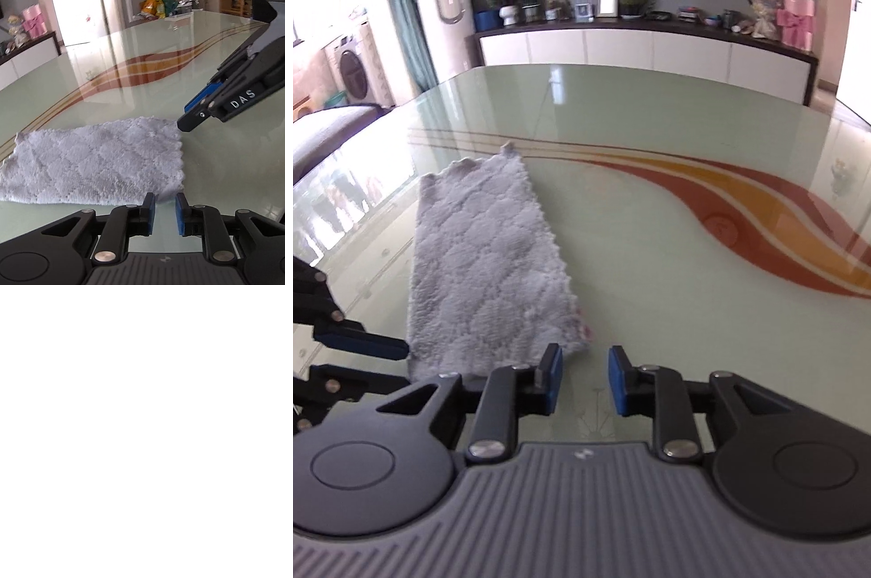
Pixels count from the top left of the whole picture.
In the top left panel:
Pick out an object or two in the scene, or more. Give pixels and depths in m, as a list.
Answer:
- towel (93,163): 0.200 m

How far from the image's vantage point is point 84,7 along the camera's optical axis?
2115 mm

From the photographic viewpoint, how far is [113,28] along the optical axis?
2204 mm

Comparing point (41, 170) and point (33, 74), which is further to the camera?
point (33, 74)

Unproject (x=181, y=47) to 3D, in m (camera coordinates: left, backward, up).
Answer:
(-0.089, -0.440, 0.229)

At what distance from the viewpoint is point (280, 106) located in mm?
239

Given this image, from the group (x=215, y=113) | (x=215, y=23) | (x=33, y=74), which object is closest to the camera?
(x=215, y=113)

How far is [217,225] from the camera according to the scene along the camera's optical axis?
3.20 inches

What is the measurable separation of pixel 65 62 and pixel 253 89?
0.512 m

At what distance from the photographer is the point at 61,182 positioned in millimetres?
190

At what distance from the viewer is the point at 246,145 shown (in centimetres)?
20.1

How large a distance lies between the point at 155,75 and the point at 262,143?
0.721 feet

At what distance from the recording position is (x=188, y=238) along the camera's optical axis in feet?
0.471

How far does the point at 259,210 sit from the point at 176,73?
0.875 ft

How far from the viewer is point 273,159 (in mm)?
180

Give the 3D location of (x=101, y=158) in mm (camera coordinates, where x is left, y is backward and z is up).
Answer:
(41, -202, -17)

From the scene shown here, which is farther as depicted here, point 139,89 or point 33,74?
point 33,74

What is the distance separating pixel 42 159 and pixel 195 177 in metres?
0.171
